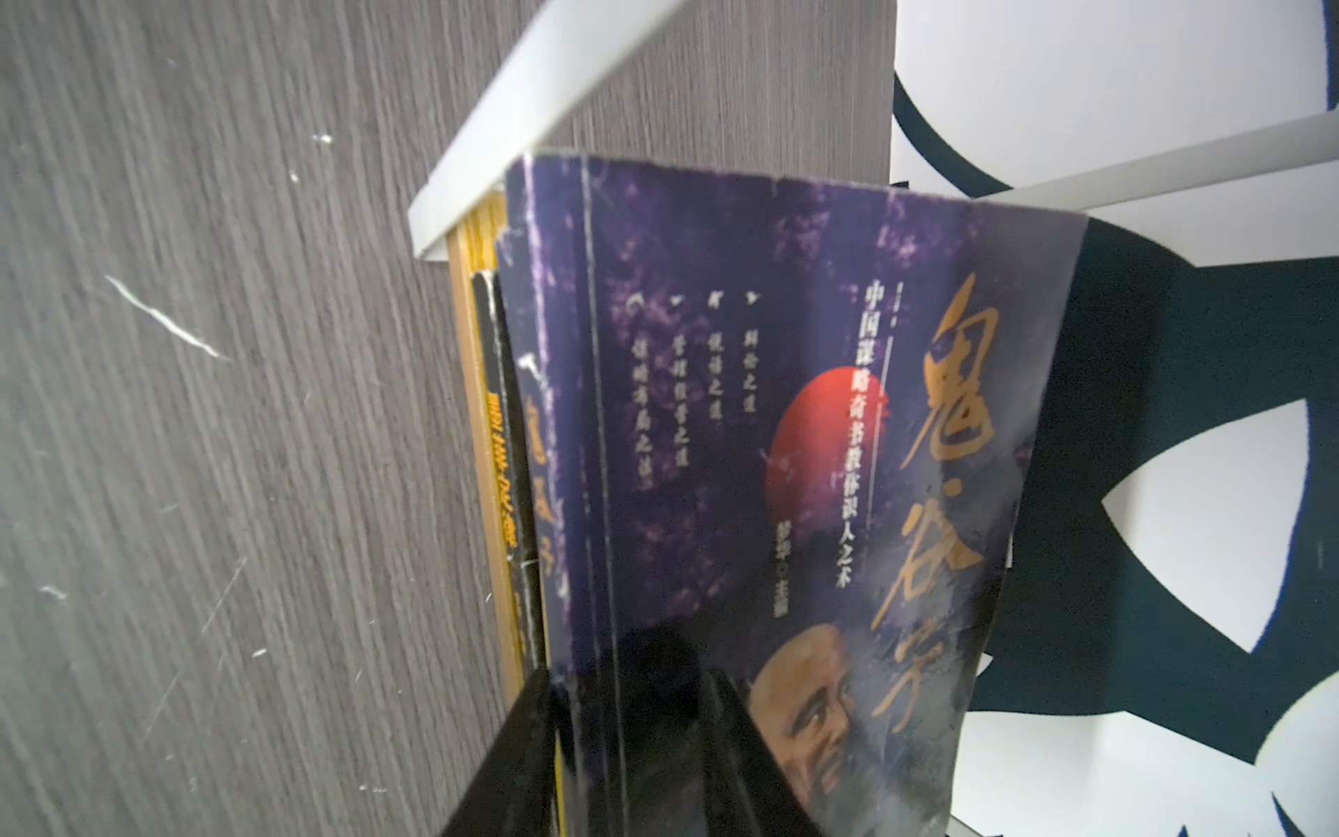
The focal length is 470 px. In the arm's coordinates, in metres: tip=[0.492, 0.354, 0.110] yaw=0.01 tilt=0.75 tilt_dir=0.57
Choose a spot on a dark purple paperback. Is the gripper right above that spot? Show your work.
Dark purple paperback: at (761, 472)
Going straight down, the gripper lands at: (493, 557)
Gap right in the image ≈ 0.010 m
Gap up in the image ≈ 0.044 m
Image right, in the arm's axes = (cos(yaw), sin(yaw)) = (cos(0.01), sin(0.01)) = (1.000, 0.010)
Image up, in the arm's axes = (-sin(yaw), cos(yaw)) = (-0.010, 1.000)
Move = gap right * image right + gap up * image up = 0.010 * (1.000, 0.010) + 0.044 * (-0.010, 1.000) = (0.010, 0.044) m
New position = tip + move = (0.492, 0.354) + (0.010, 0.044) = (0.502, 0.398) m
Length of the move = sqrt(0.010^2 + 0.044^2) = 0.045 m
Lined up (within 0.02 m)? 0.045 >= 0.02, so no
